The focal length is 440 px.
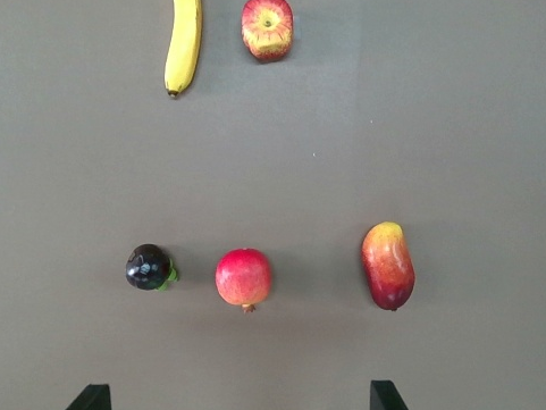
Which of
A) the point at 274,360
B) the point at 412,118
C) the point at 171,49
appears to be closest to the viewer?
the point at 171,49

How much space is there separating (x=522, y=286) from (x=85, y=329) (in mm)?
648

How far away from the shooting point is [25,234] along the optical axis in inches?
24.79

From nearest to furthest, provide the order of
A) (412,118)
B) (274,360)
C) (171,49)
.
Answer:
1. (171,49)
2. (412,118)
3. (274,360)

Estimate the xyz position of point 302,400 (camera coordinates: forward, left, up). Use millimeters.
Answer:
(659, -45, -299)

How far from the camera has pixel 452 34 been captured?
590mm

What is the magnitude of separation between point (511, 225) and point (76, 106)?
24.76 inches

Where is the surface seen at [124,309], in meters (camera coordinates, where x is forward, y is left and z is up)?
(0.643, 0.220, -0.155)

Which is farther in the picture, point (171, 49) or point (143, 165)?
point (143, 165)

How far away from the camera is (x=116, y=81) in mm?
601

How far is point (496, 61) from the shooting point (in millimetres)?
593

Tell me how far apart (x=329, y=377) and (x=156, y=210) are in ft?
1.174

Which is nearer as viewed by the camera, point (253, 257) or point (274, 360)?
point (253, 257)

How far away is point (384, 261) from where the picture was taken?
1.908ft

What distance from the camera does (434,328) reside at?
2.103 ft

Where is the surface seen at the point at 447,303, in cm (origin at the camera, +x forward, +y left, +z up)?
(63.6, -25.6, -14.5)

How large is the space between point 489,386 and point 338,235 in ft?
1.090

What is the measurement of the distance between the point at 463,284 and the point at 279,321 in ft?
0.896

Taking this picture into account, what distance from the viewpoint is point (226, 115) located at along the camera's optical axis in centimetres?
60.6

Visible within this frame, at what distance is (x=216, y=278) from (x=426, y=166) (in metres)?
0.327

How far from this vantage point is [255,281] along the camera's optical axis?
0.575m

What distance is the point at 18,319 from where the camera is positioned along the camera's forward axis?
647 mm

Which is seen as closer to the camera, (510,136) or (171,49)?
(171,49)
